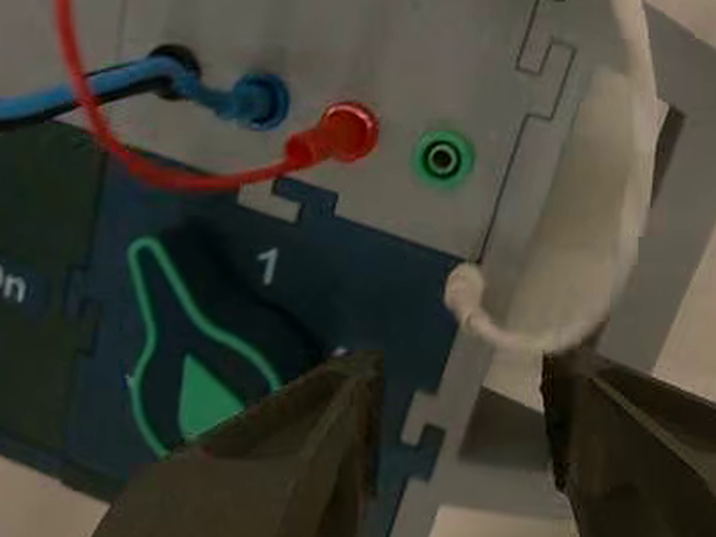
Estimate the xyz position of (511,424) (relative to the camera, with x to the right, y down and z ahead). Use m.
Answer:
(0.039, 0.039, 0.189)

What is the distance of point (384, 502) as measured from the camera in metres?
0.205

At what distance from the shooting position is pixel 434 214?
177 mm

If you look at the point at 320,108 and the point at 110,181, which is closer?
the point at 320,108

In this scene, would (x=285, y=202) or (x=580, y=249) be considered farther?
(x=580, y=249)

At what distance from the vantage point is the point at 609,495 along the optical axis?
0.375 ft

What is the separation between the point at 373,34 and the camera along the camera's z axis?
168 mm

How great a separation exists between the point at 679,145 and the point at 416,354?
80 mm

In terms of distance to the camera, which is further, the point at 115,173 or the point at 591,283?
the point at 591,283

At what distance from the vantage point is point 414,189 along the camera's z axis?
0.580ft

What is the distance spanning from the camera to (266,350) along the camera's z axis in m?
0.181

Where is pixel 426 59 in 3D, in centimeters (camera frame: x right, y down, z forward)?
(1.6, -4.7, 16.7)

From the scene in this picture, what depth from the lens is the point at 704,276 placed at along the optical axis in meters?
0.247

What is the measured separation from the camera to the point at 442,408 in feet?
0.631

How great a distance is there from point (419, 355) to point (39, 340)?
111mm

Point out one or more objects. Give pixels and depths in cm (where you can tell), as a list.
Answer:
- free green socket (446, 158): 17.2 cm
- white wire (633, 78)

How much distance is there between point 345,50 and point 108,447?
0.135m

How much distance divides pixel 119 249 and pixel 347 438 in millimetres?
123
